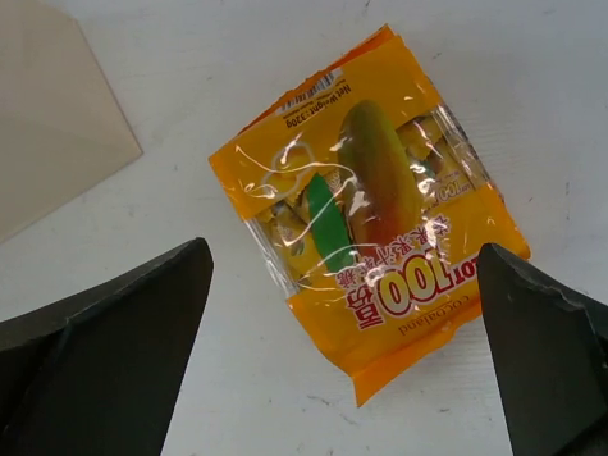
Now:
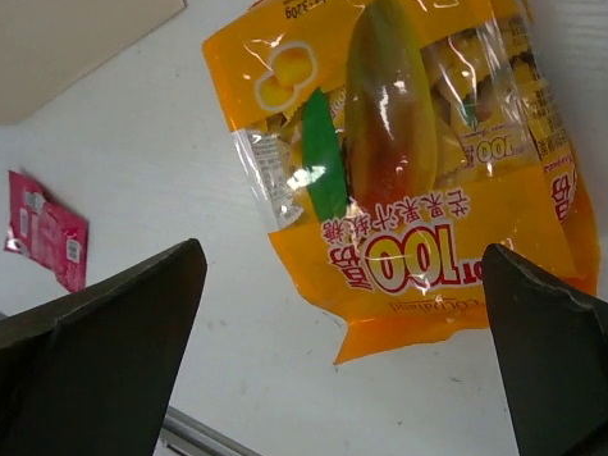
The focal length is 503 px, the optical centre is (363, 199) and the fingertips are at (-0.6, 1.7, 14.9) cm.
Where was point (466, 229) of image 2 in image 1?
[450, 243]
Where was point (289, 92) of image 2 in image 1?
[292, 181]
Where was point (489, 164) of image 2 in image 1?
[449, 200]
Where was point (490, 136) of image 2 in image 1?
[445, 182]
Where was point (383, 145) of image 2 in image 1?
[376, 201]
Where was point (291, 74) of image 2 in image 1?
[292, 167]
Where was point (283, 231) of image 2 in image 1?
[301, 292]
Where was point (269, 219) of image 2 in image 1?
[287, 287]
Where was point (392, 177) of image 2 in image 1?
[385, 224]
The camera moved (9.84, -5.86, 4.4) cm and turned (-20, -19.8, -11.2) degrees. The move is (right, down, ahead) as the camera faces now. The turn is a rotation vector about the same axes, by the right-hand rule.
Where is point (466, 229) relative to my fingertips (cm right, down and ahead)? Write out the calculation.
Match in image 1: (450, 243)
Lens distortion: small
Corrected for the turn = (450, 243) rotated by (20, 19.8, 11.2) degrees = (661, 96)
Shift in x = 661 − 466 = 195 px
Pixels from centre = 661 − 363 = 298 px
Depth = (focal length × move right − pixels from centre × move ahead) / shift = (503 × 9.84 − 298 × 4.4) / 195 = (4949.52 − 1311.2) / 195 = 3638.32 / 195 = 18.7 cm
Right of the camera = (x − centre x) × depth / focal length = (466 − 363) × 18.7 / 503 = 3.8 cm
Down from the camera = (y − centre y) × depth / focal length = (229 − 199) × 18.7 / 503 = 1.1 cm
From the fingertips = (right, down, depth) − fingertips = (3.8, 1.1, 18.7) − (-0.6, 1.7, 14.9) = (4.4, -0.6, 3.8) cm
Between the fingers? no
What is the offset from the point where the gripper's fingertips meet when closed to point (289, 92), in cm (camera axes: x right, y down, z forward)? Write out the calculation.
Match in image 1: (292, 181)
Lens distortion: small
Corrected for the turn = (292, 181) rotated by (20, 19.8, 11.2) degrees = (494, -4)
Shift in x = 494 − 289 = 205 px
Pixels from centre = 494 − 363 = 131 px
Depth = (focal length × move right − pixels from centre × move ahead) / shift = (503 × 9.84 − 131 × 4.4) / 205 = (4949.52 − 576.4) / 205 = 4373.12 / 205 = 21.3 cm
Right of the camera = (x − centre x) × depth / focal length = (289 − 363) × 21.3 / 503 = -3.1 cm
Down from the camera = (y − centre y) × depth / focal length = (92 − 199) × 21.3 / 503 = -4.5 cm
From the fingertips = (right, down, depth) − fingertips = (-3.1, -4.5, 21.3) − (-0.6, 1.7, 14.9) = (-2.5, -6.2, 6.4) cm
Between the fingers? no
